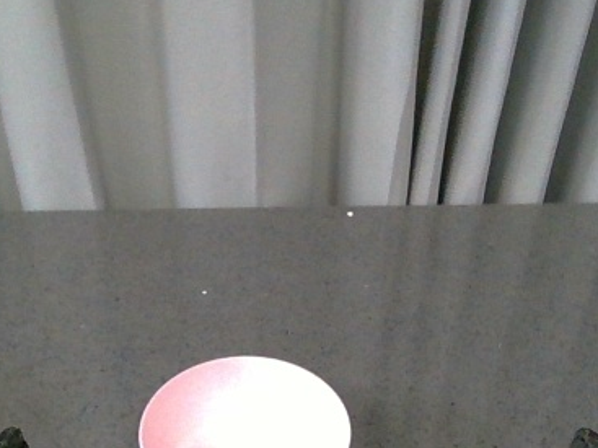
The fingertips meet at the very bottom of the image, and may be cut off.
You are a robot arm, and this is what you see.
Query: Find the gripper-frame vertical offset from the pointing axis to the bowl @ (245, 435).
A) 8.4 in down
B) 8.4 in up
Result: A
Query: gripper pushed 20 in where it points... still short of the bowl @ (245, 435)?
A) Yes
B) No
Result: B
